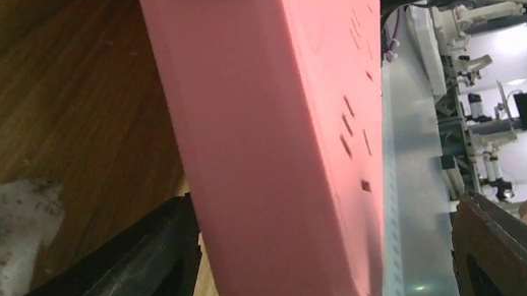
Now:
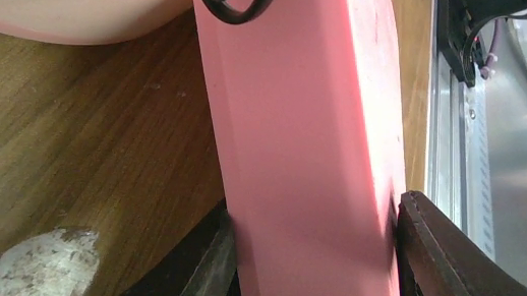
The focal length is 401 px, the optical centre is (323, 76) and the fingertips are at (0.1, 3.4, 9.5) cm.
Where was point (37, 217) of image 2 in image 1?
[0, 166]
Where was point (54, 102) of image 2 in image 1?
[9, 49]
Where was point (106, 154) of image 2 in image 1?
[64, 106]
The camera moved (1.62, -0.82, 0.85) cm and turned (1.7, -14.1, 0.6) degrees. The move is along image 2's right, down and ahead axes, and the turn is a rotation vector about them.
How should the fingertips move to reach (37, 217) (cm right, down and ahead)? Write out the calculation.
In image 1: (0, 166)
Lens distortion: small
With the camera's turn undone = (0, 166) rotated by (-1.7, 14.1, -0.6) degrees = (138, 167)
Disparity in x = 138 - 37 = 101 px
Pixels from centre = 138 - 323 = -185 px
Depth = (focal length * move right - pixels from centre * move ahead) / disparity = (401 * 1.62 - (-185) * 0.85) / 101 = (649.62 - (-157.25)) / 101 = 806.87 / 101 = 8.0 cm
Right of the camera = (x - centre x) * depth / focal length = (37 - 323) * 8.0 / 401 = -5.7 cm
Down from the camera = (y - centre y) * depth / focal length = (217 - 76) * 8.0 / 401 = 2.8 cm
Offset = (right, down, depth) - fingertips = (-5.7, 2.8, 8.0) - (0.1, 3.4, 9.5) = (-5.8, -0.6, -1.5) cm
Is that point where the fingertips would close? no
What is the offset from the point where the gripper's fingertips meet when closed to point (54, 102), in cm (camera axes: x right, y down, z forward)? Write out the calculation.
In image 1: (9, 49)
Lens distortion: small
With the camera's turn undone = (9, 49) rotated by (-1.7, 14.1, -0.6) degrees = (145, 66)
Disparity in x = 145 - 54 = 91 px
Pixels from centre = 145 - 323 = -178 px
Depth = (focal length * move right - pixels from centre * move ahead) / disparity = (401 * 1.62 - (-178) * 0.85) / 91 = (649.62 - (-151.3)) / 91 = 800.92 / 91 = 8.8 cm
Right of the camera = (x - centre x) * depth / focal length = (54 - 323) * 8.8 / 401 = -5.9 cm
Down from the camera = (y - centre y) * depth / focal length = (102 - 76) * 8.8 / 401 = 0.6 cm
Offset = (right, down, depth) - fingertips = (-5.9, 0.6, 8.8) - (0.1, 3.4, 9.5) = (-6.0, -2.8, -0.7) cm
Is that point where the fingertips would close? no
